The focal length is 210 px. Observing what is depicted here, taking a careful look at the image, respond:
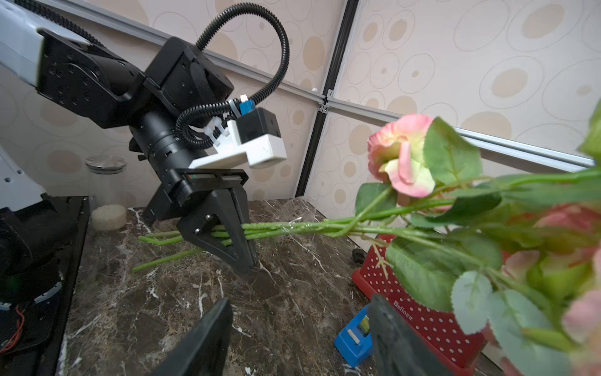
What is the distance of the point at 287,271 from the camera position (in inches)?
21.29

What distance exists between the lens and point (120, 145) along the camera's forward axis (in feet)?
1.885

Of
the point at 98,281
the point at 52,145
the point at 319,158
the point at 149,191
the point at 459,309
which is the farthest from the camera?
the point at 319,158

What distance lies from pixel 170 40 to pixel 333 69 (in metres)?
0.748

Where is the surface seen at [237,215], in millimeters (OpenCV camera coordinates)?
(-64, 28, 214)

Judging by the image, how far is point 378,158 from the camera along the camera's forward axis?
0.163 meters

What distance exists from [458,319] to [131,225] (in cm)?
66.1

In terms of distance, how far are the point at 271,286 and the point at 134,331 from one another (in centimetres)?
25.1

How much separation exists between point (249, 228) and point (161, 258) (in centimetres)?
37.8

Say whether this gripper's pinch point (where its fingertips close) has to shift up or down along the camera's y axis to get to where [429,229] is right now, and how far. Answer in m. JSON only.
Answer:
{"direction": "up", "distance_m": 0.024}

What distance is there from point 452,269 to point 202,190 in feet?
0.644

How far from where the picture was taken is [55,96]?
199 mm

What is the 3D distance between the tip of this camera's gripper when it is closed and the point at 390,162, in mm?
111

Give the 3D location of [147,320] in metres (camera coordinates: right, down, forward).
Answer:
(-0.255, 0.209, 0.351)

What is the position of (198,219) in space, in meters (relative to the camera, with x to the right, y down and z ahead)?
(-0.102, 0.031, 0.210)

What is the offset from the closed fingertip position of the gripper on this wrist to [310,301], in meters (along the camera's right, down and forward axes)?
(0.022, 0.193, 0.382)

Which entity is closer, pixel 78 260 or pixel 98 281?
pixel 98 281

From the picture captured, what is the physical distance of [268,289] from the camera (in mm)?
475

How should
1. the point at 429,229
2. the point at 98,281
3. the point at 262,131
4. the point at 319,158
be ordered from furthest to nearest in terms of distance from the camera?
the point at 319,158
the point at 98,281
the point at 262,131
the point at 429,229

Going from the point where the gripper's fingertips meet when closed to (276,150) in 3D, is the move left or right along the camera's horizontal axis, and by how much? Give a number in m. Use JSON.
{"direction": "left", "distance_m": 0.022}

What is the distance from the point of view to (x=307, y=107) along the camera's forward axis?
87.7 centimetres

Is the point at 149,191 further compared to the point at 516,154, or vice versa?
the point at 149,191

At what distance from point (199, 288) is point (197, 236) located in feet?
0.915

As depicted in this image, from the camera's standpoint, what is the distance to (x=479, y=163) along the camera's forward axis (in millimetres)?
141

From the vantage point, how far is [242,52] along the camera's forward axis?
649 millimetres

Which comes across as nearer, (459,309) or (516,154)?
(459,309)

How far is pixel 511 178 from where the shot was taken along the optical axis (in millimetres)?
119
